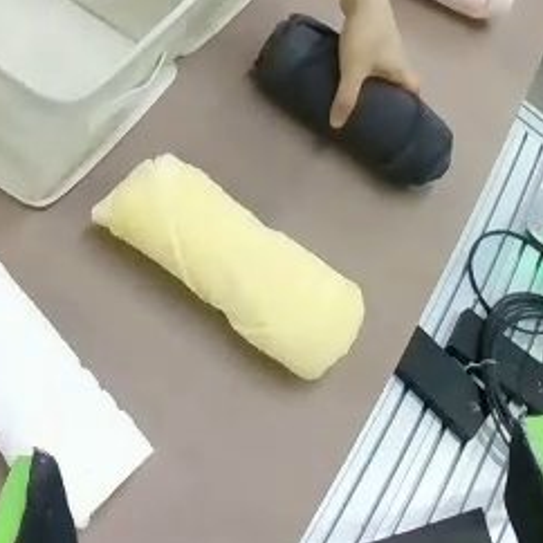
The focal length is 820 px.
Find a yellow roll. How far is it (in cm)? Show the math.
Position in the image: (297, 308)
Edges: (125, 182), (348, 347)
Apparent size = √((348 − 125)² + (347 − 182)²) = 277 px
Real size ≈ 21.3 cm
Distance = focal length × real size / apparent size = 820 × 21.3 / 277 = 63.1 cm
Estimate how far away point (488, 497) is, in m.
0.82
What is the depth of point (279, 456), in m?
0.62
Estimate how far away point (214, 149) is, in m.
0.74
